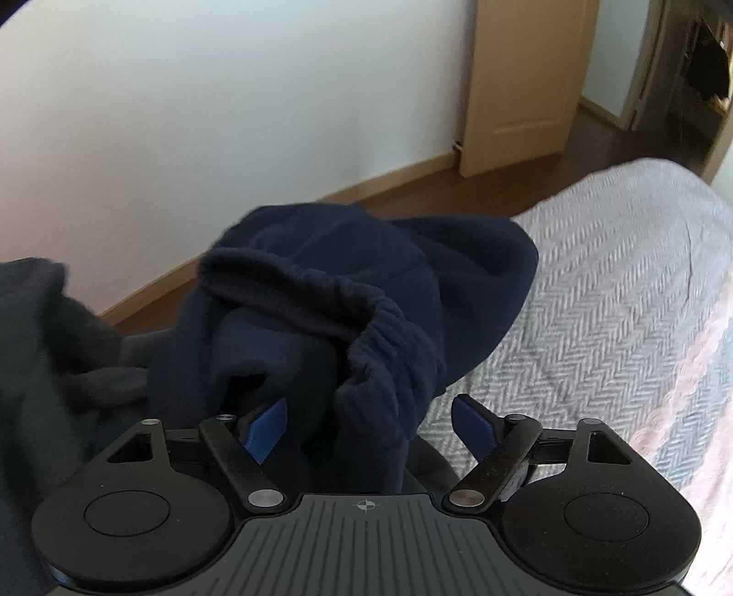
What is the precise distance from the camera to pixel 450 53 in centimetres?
89.9

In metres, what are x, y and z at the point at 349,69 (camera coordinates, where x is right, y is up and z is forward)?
(-0.036, 0.768, 0.827)

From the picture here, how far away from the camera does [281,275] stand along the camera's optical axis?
0.151m

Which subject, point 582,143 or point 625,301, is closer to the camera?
point 625,301

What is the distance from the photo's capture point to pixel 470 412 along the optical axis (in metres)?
0.111

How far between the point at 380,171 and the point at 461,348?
114.8 centimetres

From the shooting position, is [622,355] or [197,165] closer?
[622,355]

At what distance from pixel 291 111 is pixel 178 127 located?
33.8cm

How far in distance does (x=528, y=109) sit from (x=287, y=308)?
1527 millimetres

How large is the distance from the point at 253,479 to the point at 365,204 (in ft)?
4.169

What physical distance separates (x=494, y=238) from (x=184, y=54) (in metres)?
0.888

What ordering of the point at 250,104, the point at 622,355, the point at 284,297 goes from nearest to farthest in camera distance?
1. the point at 284,297
2. the point at 622,355
3. the point at 250,104

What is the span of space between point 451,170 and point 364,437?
4.773 feet

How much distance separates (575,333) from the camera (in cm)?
22.3

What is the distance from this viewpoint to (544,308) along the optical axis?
235 mm

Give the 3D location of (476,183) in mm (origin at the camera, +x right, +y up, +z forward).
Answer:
(482, 582, 1292)

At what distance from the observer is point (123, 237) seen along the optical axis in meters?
0.858

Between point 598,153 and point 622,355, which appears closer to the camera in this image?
point 622,355

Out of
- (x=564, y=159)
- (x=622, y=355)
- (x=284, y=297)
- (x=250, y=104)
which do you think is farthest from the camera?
(x=564, y=159)

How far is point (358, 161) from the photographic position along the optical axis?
1121 mm

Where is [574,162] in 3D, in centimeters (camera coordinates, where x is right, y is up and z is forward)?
(112.6, 83.7, 139.2)

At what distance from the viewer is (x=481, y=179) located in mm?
1305

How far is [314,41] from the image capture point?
0.710m
